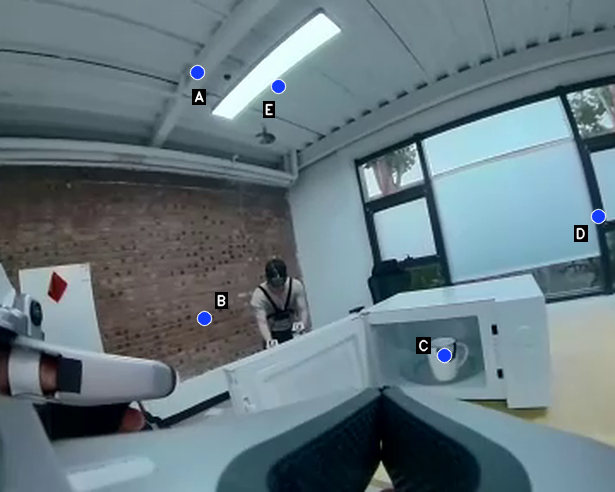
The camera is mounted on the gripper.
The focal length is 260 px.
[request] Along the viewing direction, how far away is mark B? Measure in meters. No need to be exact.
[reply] It's 2.9 m away.
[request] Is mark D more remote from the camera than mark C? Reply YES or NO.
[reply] YES
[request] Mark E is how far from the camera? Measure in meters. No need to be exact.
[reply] It's roughly 2.4 m from the lens.
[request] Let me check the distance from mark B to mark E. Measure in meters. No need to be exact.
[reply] I get 2.5 m.
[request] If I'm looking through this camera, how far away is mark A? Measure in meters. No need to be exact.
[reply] The depth is 1.8 m.
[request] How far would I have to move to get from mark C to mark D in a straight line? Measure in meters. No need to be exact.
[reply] Somewhere around 2.5 m.
